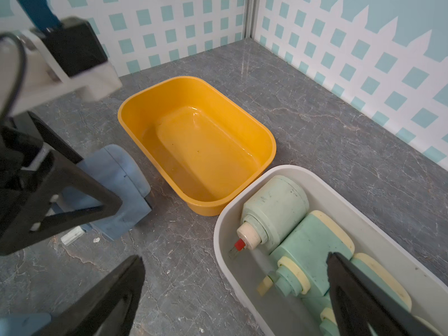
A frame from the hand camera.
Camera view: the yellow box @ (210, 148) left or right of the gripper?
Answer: Left
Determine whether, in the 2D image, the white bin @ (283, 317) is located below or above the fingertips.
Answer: Below
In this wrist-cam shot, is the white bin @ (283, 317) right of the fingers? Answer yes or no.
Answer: Yes
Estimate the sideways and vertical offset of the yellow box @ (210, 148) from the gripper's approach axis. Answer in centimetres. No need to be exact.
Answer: 4 centimetres left, then 4 centimetres down
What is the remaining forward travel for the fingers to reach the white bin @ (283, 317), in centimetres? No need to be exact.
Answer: 6 centimetres
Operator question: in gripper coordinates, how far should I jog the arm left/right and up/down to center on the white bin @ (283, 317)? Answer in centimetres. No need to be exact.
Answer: 6 centimetres right, then 16 centimetres down
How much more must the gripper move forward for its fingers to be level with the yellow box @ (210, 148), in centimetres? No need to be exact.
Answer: 26 centimetres
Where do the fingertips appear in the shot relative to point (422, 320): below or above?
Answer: Above
